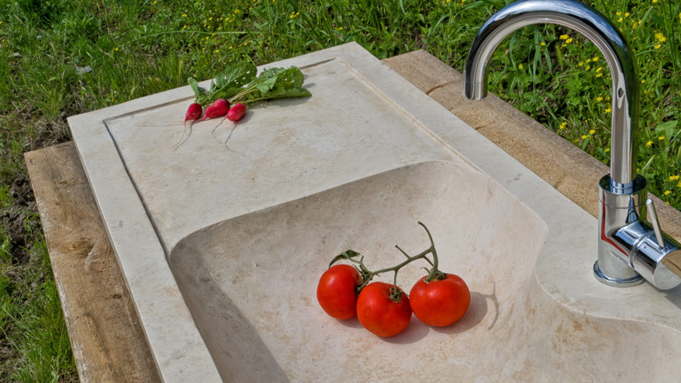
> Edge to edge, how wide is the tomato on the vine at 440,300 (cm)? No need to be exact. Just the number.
6
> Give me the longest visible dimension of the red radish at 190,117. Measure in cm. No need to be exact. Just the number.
7
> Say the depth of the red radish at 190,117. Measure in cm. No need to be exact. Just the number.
137
